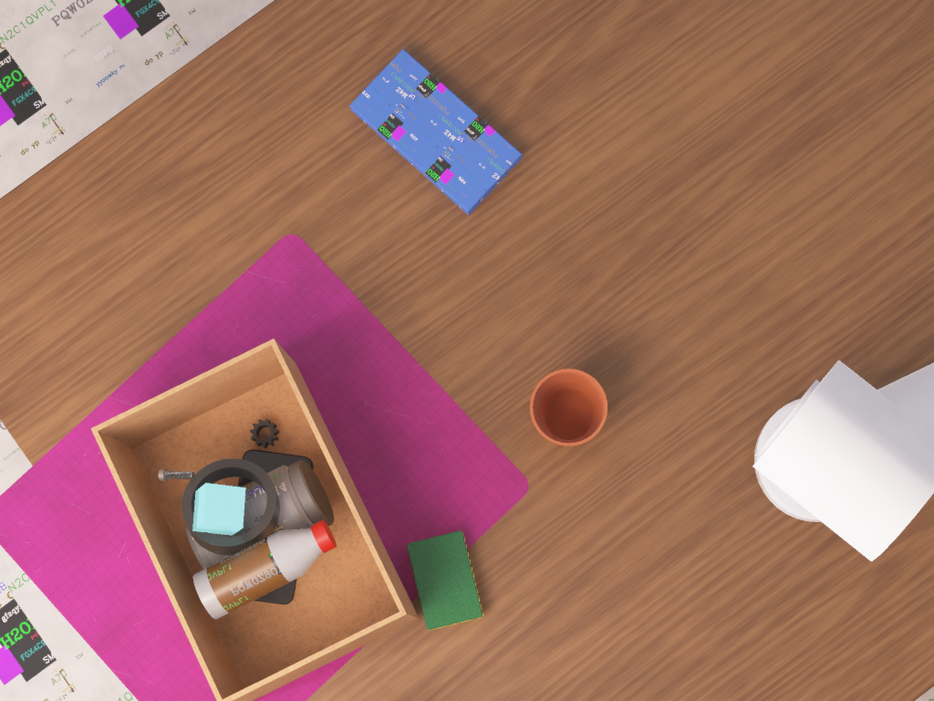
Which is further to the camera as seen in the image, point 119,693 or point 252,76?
point 119,693

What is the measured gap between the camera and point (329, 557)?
219.0cm

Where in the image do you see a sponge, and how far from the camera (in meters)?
[444,580], 2.160 meters

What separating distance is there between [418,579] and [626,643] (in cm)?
22.6

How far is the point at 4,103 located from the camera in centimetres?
296.5

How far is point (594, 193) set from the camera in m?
2.239

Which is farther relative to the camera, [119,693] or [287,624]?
[119,693]

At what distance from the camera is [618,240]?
87.80 inches

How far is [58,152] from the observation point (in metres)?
2.951

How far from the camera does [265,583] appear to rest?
2.048 meters

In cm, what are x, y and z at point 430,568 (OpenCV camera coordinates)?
(-3.8, 22.5, 216.2)

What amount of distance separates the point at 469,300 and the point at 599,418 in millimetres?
201

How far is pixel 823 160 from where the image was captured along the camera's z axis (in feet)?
7.326

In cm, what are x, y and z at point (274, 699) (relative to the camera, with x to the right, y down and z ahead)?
(-20.1, 36.3, 217.4)

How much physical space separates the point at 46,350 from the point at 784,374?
787 mm

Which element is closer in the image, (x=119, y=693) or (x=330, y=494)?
(x=330, y=494)

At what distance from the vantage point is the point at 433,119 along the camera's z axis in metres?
2.238

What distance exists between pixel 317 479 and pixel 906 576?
24.32 inches

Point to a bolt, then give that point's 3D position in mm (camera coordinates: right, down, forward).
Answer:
(174,475), at (-294, 125, 2099)
